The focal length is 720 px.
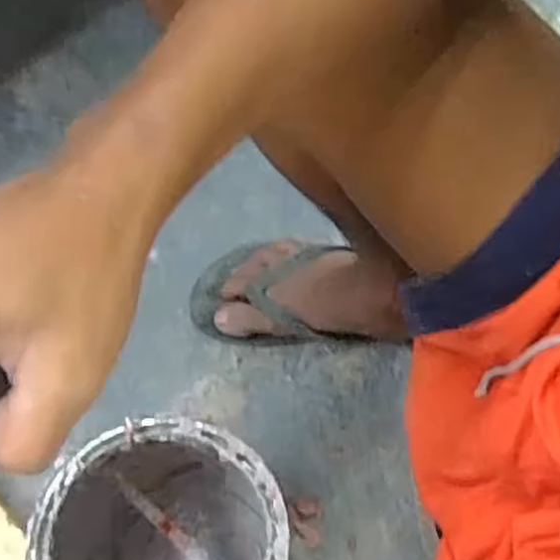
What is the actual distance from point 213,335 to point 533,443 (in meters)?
0.372

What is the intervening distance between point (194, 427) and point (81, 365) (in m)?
0.251

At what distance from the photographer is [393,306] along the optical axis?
63.7 cm

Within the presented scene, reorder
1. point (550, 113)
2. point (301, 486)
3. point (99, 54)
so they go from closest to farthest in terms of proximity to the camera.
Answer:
point (550, 113), point (301, 486), point (99, 54)

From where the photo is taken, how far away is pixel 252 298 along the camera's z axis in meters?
0.710

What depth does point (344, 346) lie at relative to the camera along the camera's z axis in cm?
73.2

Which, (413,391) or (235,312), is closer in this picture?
(413,391)

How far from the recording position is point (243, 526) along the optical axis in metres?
0.657

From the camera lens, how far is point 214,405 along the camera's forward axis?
2.342 ft

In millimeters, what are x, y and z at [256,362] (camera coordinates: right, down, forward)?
(-23, 84, 728)

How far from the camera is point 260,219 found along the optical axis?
803 millimetres

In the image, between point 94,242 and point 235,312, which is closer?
point 94,242

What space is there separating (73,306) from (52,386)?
0.028 m

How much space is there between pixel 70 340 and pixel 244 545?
46.0 centimetres

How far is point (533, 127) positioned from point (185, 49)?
238 mm

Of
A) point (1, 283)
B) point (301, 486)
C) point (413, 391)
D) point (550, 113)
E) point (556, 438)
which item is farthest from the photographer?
point (301, 486)

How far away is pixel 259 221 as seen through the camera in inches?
31.61

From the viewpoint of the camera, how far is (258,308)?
705mm

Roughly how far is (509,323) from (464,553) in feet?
0.557

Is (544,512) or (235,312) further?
(235,312)

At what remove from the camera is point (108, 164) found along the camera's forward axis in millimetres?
260

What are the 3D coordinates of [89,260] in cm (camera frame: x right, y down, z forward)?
(-6.4, -0.6, 25.0)

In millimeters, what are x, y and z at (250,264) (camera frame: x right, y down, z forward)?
(-30, -15, 742)
